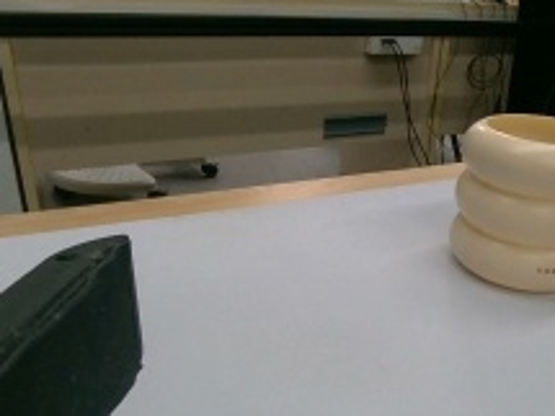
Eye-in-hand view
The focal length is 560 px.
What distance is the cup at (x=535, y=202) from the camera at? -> 32.7 cm.
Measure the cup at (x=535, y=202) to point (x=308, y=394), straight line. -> 18.0 cm.
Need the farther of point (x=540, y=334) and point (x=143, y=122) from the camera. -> Point (x=143, y=122).
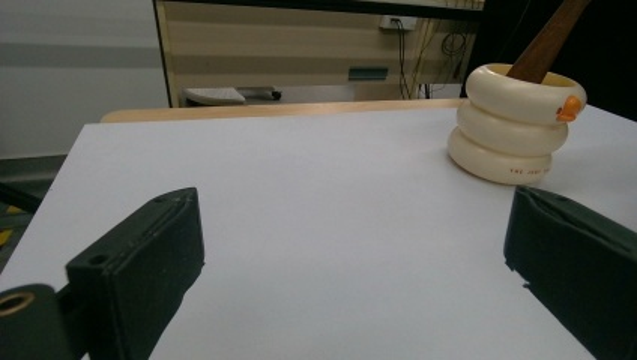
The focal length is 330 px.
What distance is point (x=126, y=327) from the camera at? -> 6.0 cm.
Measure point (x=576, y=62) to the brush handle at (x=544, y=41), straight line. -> 102.5 cm.
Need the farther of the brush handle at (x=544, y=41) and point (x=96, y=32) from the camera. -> Point (x=96, y=32).
